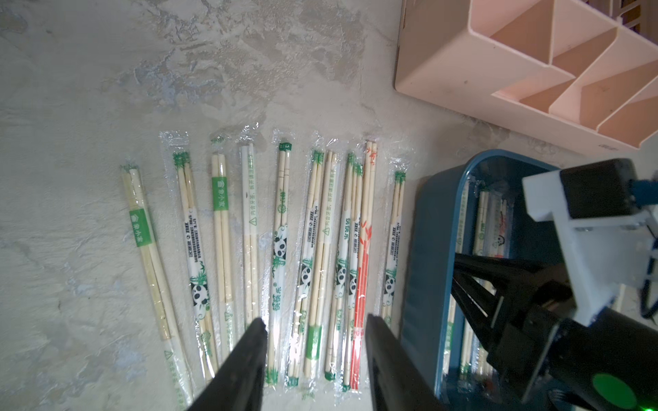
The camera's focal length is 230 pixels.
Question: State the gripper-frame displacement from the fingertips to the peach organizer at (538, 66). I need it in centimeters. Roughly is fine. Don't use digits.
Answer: seventeen centimetres right, nine centimetres up and fourteen centimetres forward

